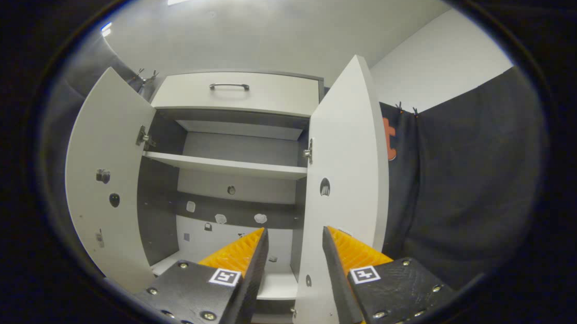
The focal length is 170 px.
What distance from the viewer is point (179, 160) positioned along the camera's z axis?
0.362 m

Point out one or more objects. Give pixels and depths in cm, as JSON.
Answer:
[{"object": "white shelf", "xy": [225, 166], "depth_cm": 38.4}, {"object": "drawer", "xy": [236, 93], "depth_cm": 38.6}]

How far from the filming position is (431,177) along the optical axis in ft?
2.230

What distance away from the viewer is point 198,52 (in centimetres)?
128.5

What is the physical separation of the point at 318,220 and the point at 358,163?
14.9 centimetres

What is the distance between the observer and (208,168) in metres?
0.466

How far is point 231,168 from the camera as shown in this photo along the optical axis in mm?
421

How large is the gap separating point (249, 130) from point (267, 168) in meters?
0.256

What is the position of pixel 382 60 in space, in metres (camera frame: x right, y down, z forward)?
(1.184, -1.464, 1.495)

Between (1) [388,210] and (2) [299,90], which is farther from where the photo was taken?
(1) [388,210]

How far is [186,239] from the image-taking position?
1.756ft

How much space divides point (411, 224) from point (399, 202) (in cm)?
21.7

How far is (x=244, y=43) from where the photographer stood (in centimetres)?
131.4

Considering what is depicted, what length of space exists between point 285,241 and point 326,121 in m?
0.541

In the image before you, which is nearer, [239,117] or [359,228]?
[359,228]

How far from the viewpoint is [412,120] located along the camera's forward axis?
87.6 cm

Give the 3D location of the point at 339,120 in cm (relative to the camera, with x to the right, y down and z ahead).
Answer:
(7.2, -6.6, 22.2)

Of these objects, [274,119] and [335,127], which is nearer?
[335,127]
